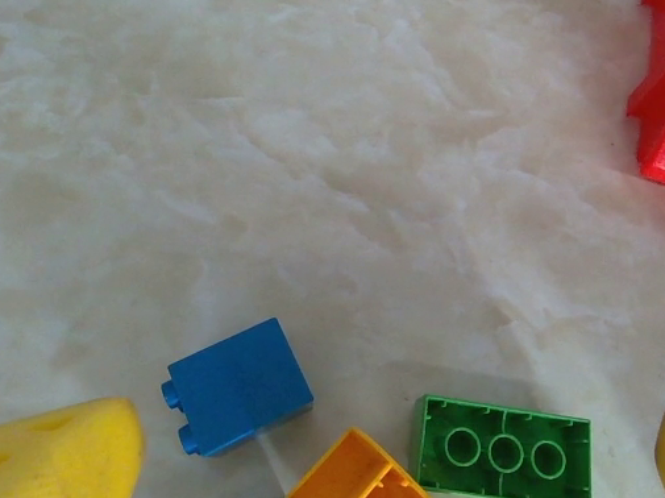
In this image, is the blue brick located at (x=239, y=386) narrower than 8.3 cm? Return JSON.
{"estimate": true}
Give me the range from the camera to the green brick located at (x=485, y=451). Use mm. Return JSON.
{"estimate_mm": 183}
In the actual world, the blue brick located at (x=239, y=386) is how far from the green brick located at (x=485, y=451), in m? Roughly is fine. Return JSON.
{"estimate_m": 0.09}
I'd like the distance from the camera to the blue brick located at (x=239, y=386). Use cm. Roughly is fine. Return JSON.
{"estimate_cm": 17}
